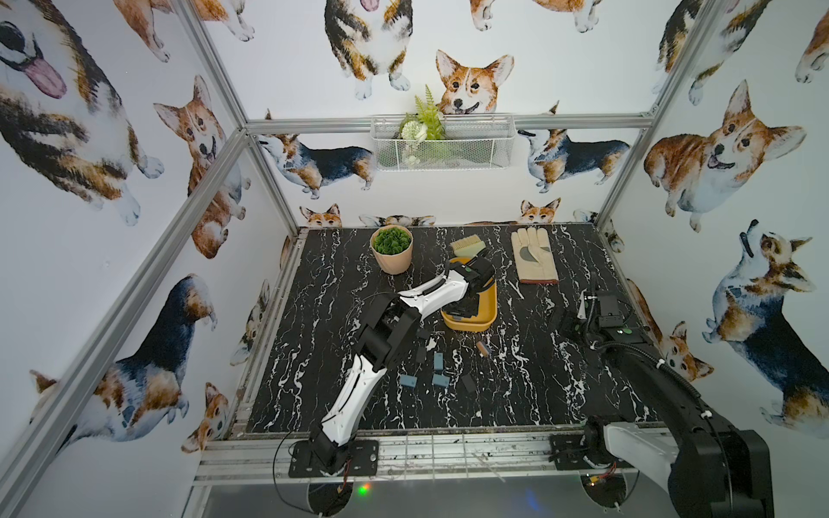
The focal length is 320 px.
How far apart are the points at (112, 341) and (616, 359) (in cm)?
85.5
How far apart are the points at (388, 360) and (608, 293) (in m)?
0.468
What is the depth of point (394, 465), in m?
0.746
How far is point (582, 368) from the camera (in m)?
0.888
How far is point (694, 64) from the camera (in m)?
0.815
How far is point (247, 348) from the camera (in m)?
0.959
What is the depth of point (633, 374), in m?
0.559
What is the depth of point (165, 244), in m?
0.633
